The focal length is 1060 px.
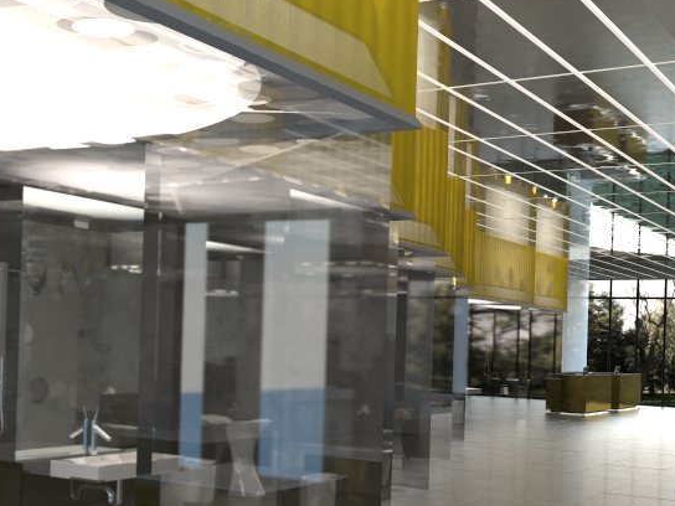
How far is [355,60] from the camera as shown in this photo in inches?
267

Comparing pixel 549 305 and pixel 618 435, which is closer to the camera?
pixel 618 435

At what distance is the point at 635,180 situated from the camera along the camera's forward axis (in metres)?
22.8

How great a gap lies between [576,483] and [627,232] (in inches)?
564

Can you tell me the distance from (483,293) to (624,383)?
1646 cm

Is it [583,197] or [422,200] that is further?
[583,197]

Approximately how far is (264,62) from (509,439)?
78.5 ft

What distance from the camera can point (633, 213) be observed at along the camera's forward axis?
1116 inches

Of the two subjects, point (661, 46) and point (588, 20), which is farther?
point (661, 46)

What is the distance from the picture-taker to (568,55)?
44.0 ft

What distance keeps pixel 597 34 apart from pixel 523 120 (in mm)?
4604

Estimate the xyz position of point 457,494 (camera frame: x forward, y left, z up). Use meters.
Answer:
(17.25, -1.88, -3.90)

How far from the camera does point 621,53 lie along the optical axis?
1337cm

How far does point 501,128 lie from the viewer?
58.1 ft

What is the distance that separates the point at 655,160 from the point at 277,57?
15859 millimetres

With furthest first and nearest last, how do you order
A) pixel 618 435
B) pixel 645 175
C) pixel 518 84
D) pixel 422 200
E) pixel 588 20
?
pixel 618 435
pixel 645 175
pixel 422 200
pixel 518 84
pixel 588 20

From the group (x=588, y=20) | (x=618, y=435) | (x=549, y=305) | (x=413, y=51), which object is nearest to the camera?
(x=413, y=51)

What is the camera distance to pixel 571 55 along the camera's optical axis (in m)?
13.4

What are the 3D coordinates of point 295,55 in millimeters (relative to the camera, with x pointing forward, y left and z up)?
(6137, 247, 1114)

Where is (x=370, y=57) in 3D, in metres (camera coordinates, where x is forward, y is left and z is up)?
(6.98, -0.19, 1.24)

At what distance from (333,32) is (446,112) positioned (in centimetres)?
1018

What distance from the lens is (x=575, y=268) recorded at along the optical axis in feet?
153

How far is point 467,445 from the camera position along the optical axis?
26059 mm
